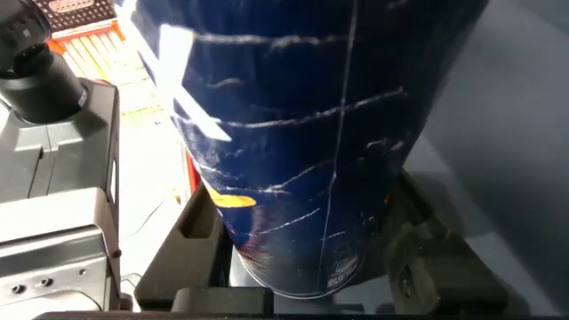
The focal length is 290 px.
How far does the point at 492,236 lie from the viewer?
153 mm

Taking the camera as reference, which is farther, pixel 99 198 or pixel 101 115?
pixel 101 115

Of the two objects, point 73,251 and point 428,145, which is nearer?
point 428,145

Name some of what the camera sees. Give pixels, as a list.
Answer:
- can (302, 133)

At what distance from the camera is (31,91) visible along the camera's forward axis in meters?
0.342

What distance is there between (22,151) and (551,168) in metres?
0.510

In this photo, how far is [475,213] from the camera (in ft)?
0.524

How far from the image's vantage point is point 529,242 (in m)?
0.149

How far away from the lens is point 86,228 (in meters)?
0.296

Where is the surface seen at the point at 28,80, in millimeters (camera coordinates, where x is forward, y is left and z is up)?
(335, 296, 92)

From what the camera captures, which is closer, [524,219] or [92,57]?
[524,219]

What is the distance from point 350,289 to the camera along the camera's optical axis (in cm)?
14.5

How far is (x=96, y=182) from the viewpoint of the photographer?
333mm

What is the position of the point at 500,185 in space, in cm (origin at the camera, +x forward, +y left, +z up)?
(16.6, -12.6, -1.5)

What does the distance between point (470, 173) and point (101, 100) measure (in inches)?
17.32

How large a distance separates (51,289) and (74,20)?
0.491m

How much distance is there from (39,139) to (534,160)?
0.496 meters

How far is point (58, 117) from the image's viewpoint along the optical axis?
370mm
